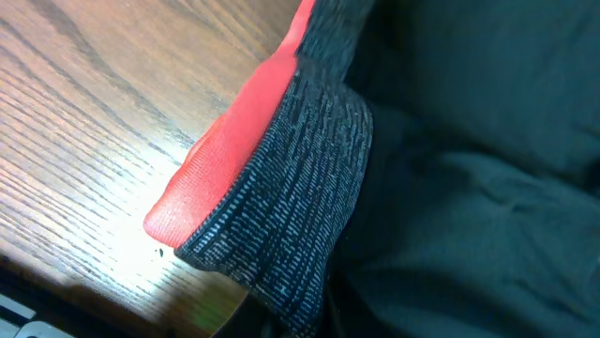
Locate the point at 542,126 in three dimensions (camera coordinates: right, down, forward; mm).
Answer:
(196, -35, 246)

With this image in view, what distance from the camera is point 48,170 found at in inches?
7.59

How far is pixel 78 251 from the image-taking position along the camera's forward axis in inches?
7.91

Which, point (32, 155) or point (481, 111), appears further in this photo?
point (481, 111)

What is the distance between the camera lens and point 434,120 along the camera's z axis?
0.237 meters

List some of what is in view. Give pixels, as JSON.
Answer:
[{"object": "waistband", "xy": [309, 189]}]

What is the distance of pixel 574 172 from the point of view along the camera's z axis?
0.252 meters

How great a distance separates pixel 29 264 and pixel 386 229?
0.250 meters

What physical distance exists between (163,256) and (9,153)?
4.47 inches

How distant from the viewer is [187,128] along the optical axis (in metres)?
0.204

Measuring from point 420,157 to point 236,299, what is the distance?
0.176 meters

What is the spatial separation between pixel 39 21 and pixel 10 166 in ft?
0.300

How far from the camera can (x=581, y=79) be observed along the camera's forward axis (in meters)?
0.243

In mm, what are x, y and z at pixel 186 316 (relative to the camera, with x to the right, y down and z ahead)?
(-84, 106, 217)

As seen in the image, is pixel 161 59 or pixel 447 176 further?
pixel 447 176

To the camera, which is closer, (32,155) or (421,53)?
(32,155)

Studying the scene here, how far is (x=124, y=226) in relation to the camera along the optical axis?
20.4cm

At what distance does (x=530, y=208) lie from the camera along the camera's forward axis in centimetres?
25.0
